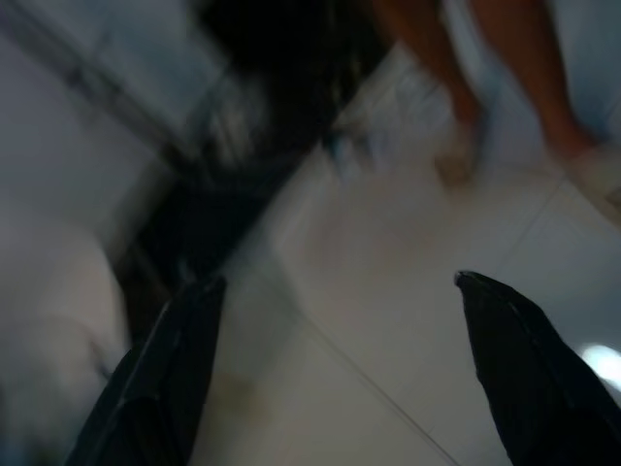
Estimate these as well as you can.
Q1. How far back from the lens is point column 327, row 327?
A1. 98.4 cm

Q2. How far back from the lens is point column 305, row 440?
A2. 86.0 cm

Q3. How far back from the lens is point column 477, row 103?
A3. 103.3 cm

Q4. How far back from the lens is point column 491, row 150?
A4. 100.5 cm

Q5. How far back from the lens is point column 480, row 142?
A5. 101.2 cm

